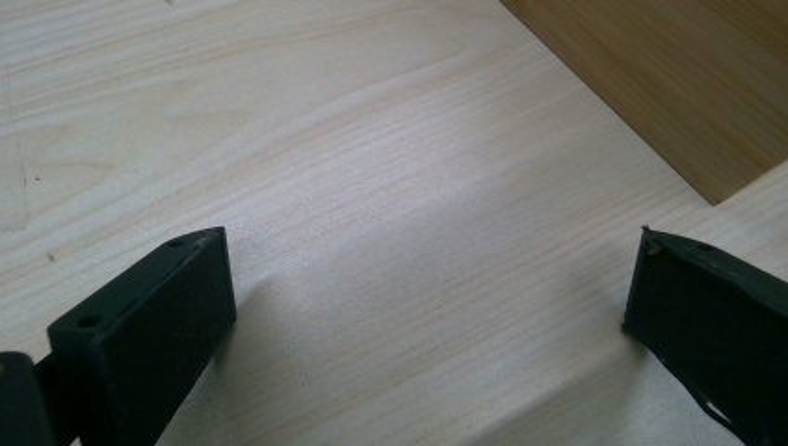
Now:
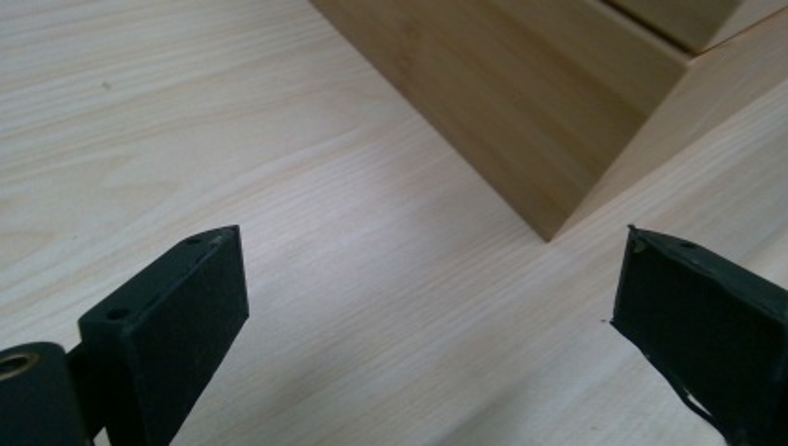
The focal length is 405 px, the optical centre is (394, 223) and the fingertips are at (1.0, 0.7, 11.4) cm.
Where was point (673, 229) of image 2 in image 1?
out of view
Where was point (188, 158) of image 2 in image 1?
[261, 85]
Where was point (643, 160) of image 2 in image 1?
out of view
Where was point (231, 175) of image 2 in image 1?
[310, 105]
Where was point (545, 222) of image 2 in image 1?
[715, 179]
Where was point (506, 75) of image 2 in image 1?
out of view
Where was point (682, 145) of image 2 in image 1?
out of view
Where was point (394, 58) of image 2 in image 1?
out of view
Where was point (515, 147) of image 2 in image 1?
[690, 74]
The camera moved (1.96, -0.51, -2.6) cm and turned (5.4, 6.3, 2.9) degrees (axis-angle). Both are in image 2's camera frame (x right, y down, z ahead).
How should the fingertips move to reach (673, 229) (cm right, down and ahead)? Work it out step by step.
Same point in image 1: out of view, so can't triangulate
Depth: about 15.0 cm
Right of the camera: about 10.5 cm
Down from the camera: about 0.2 cm
From the fingertips = (right, down, depth) - fingertips = (10.5, 0.2, 15.0) - (1.0, 0.7, 11.4) = (9.5, -0.5, 3.6) cm
If I closed now, would that point be between the fingertips? no
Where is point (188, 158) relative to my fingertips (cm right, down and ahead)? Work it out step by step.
Same point in image 1: (261, 85)
Lens distortion: small
Corrected for the turn = (261, 85) rotated by (-5.4, -6.3, -2.9) degrees = (208, 129)
Shift in y = 129 - 158 = -29 px
Pixels from centre = 129 - 223 = -94 px
Depth = (focal length * move down - pixels from centre * move ahead) / shift = (405 * (-0.51) - (-94) * (-2.6)) / (-29) = (-206.55 - 244.4) / (-29) = -450.95 / (-29) = 15.5 cm
Right of the camera = (x - centre x) * depth / focal length = (188 - 394) * 15.5 / 405 = -7.9 cm
Down from the camera = (y - centre y) * depth / focal length = (158 - 223) * 15.5 / 405 = -2.5 cm
From the fingertips = (right, down, depth) - fingertips = (-7.9, -2.5, 15.5) - (1.0, 0.7, 11.4) = (-8.9, -3.2, 4.1) cm
If I closed now, would that point be between the fingertips? no
